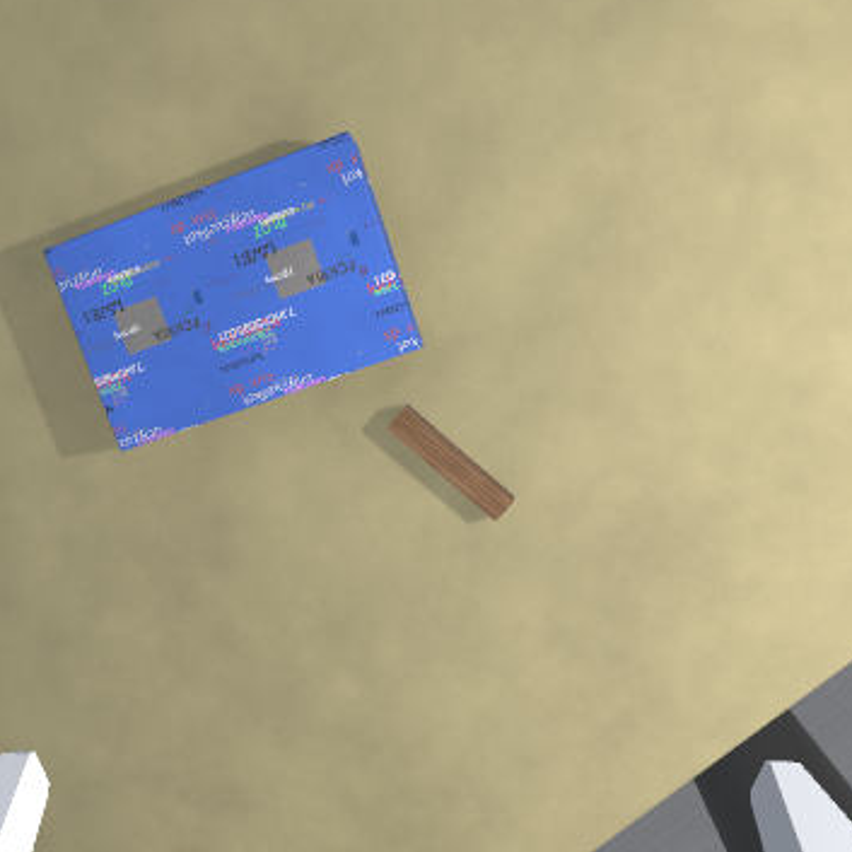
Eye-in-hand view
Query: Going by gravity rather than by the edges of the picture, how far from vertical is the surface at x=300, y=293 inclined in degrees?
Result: 90°.
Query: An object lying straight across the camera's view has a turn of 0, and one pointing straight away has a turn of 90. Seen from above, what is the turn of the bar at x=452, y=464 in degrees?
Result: 41°.
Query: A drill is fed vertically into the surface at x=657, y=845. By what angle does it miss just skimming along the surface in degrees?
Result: 0°.
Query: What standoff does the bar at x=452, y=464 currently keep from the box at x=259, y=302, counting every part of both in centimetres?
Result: 2.4 cm.
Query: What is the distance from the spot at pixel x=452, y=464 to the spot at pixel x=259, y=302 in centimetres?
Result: 11.7 cm.
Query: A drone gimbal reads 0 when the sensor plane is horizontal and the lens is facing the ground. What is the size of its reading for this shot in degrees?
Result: 7°.
